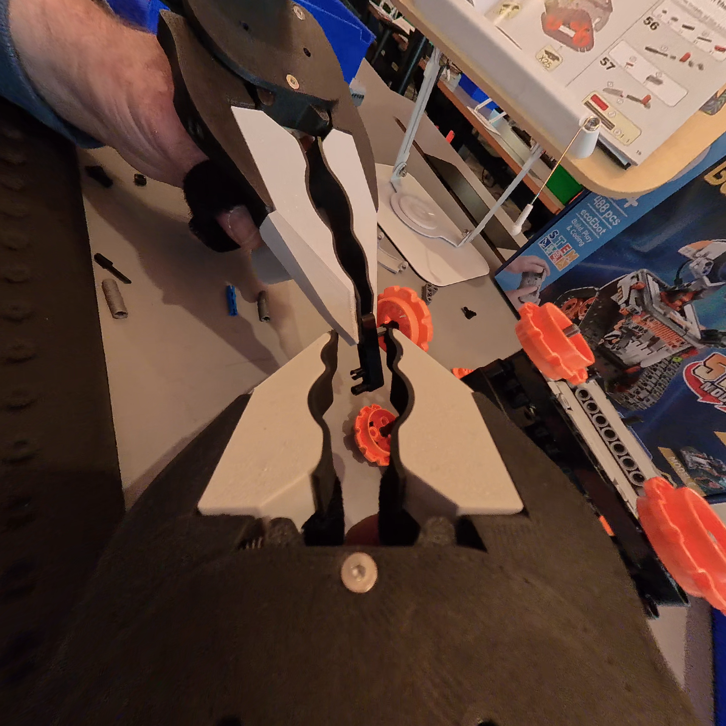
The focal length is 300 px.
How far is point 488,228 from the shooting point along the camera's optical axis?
536 mm

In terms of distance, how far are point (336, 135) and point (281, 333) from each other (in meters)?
0.12

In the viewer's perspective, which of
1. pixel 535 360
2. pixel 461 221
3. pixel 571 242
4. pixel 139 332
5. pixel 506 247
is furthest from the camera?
pixel 506 247

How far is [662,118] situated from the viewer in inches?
9.81

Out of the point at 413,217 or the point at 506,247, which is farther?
the point at 506,247

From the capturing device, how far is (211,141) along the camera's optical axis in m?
0.11

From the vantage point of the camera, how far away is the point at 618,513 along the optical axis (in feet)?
0.37

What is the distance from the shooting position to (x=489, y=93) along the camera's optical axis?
11.08 inches

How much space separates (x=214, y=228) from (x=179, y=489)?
130mm

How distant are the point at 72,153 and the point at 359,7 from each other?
281.8cm

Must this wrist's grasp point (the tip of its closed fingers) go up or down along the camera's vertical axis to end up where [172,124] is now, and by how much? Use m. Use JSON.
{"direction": "up", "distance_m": 0.092}

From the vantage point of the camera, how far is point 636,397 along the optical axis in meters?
0.31

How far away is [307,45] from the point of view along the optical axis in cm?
14.0

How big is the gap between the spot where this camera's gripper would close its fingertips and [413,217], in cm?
30.2

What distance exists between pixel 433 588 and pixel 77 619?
12.6 centimetres

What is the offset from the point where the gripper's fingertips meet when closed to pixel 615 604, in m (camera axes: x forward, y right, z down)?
(-0.103, 0.041, 0.054)

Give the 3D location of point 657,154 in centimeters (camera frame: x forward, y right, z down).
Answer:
(25.7, 24.8, -17.6)

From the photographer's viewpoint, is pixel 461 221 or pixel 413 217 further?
pixel 461 221

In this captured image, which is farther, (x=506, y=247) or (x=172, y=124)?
(x=506, y=247)

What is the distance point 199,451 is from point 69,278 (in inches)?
5.95

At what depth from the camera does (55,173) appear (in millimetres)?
183

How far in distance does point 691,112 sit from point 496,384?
31.3cm

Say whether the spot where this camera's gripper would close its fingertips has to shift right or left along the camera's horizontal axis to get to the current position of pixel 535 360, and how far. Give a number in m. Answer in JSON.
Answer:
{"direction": "right", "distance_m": 0.069}

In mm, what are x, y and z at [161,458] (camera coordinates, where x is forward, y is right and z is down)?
(149, -98, 46)

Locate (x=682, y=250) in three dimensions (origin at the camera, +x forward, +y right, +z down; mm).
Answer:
(282, 295, -104)

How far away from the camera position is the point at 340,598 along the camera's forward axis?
0.153 ft

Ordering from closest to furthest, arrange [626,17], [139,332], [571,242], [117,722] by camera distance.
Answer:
[117,722] < [139,332] < [626,17] < [571,242]
